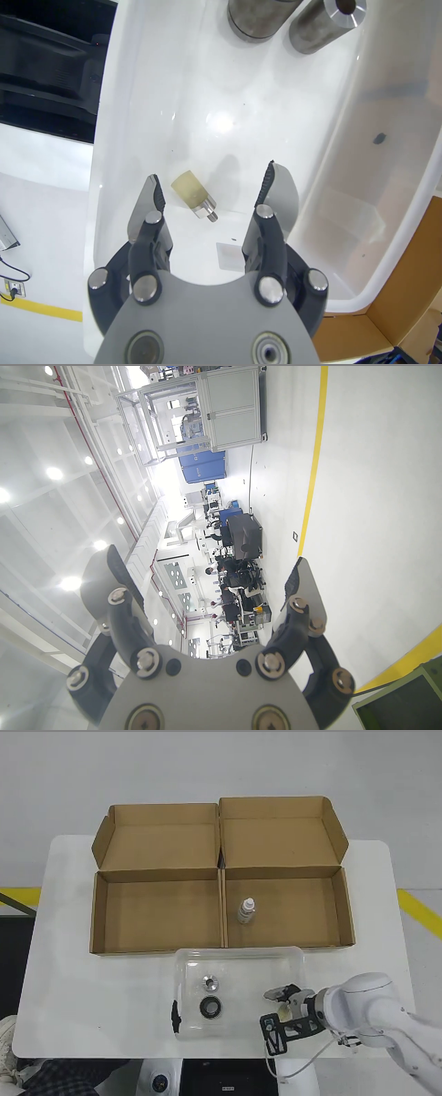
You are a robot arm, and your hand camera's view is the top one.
Please tell me how long the small stud at column 192, row 199 is.
6.8 cm
how wide the small stud at column 192, row 199 is?
2.6 cm
How far back from the lens is the small stud at column 192, row 199?
18.0 cm
